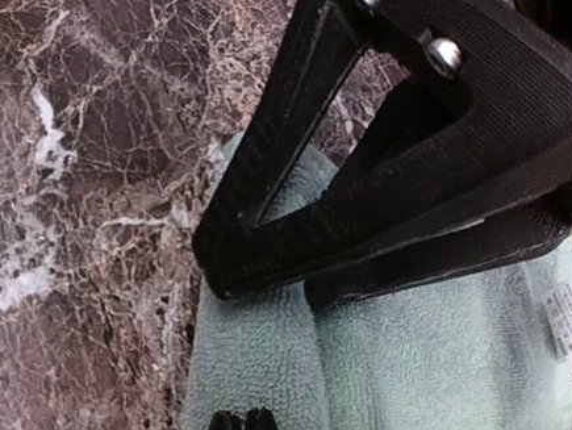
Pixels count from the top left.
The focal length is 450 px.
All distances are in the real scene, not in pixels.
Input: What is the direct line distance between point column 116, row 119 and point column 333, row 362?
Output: 0.099 m
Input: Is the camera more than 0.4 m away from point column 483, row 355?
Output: no
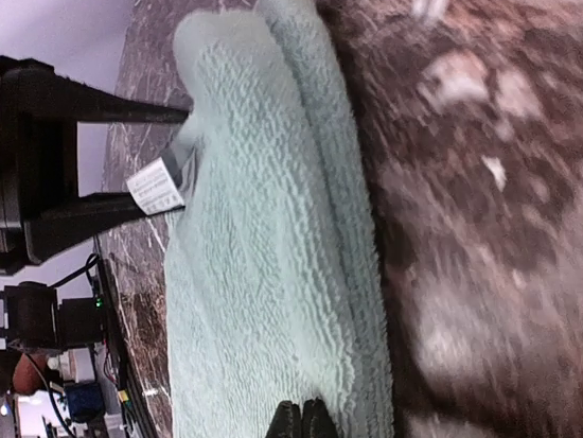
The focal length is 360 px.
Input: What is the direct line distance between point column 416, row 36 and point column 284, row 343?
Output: 0.091 m
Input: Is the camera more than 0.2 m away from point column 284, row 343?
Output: no
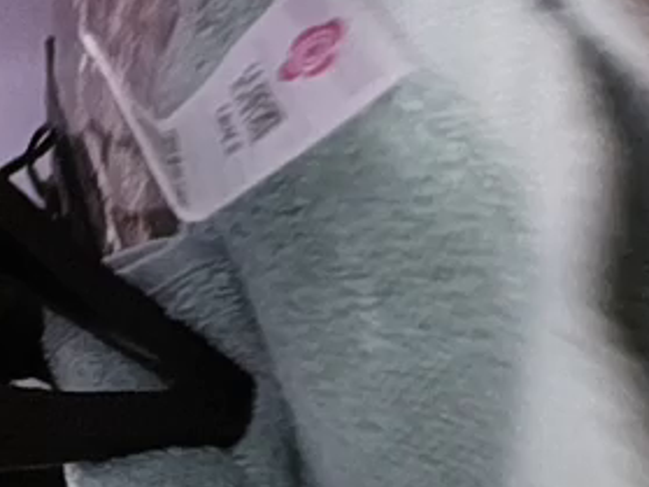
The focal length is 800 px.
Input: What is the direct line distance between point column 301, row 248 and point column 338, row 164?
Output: 0.015 m
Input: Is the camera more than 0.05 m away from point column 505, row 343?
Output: yes
